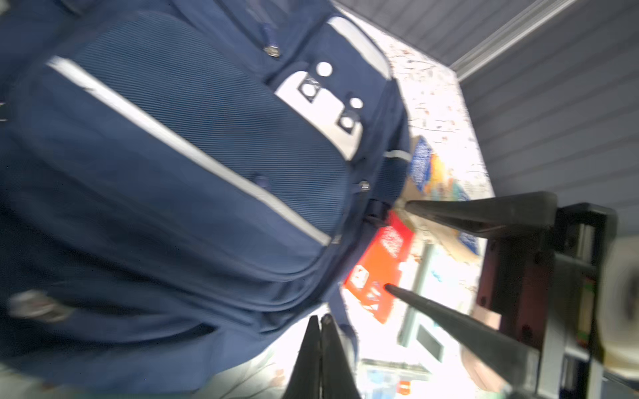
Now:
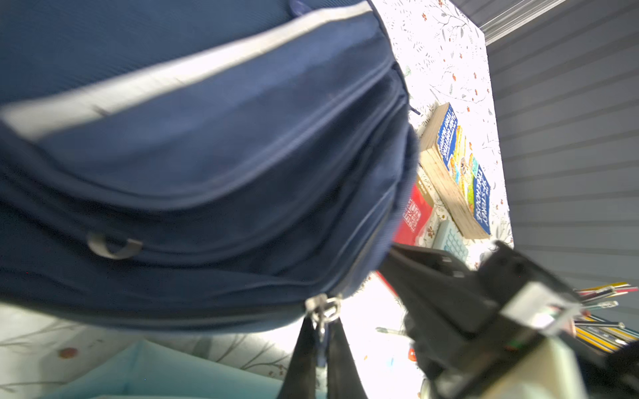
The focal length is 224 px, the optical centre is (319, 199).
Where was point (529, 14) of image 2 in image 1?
[492, 52]
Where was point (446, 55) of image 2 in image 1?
[416, 94]
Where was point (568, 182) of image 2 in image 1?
[559, 198]
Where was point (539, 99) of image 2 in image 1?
[516, 123]
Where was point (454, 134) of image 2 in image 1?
[430, 162]
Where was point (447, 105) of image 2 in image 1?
[419, 136]
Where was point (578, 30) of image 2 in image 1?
[537, 61]
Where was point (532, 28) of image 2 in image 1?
[497, 63]
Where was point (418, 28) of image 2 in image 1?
hidden
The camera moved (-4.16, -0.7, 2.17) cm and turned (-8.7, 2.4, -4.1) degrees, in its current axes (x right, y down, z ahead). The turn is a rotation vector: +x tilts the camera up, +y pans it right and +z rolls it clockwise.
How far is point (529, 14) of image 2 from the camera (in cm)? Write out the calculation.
Same point in image 1: (492, 52)
Lens distortion: small, but non-square pixels can throw off triangulation
Depth ~ 56.7 cm
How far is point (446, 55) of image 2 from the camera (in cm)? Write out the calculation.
Same point in image 1: (416, 94)
Lens distortion: small, but non-square pixels can throw off triangulation
Depth ~ 45.9 cm
